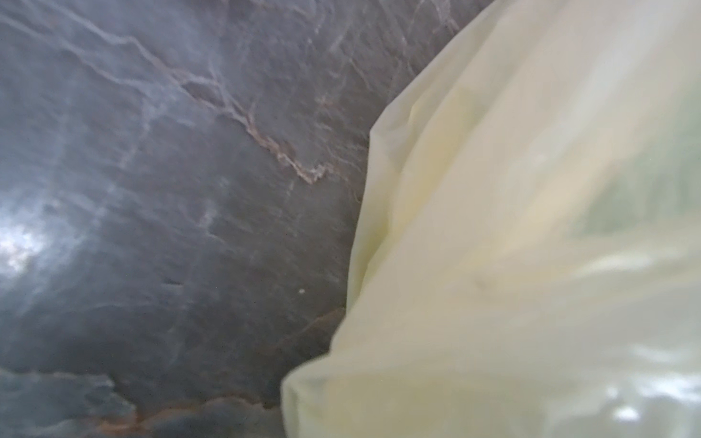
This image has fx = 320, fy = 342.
- What's the distance from my viewpoint to pixel (60, 285) in metres?
= 0.061
- How far is pixel (327, 322) from where the picture was taken in metres?
= 0.093
- Judging from the image, how far is pixel (328, 28) from pixel (61, 437) in metres?
= 0.099
- What's the camera's distance to pixel (328, 28) in metres?
= 0.072
- Estimate depth: pixel (194, 16). Give it in metres.
= 0.060
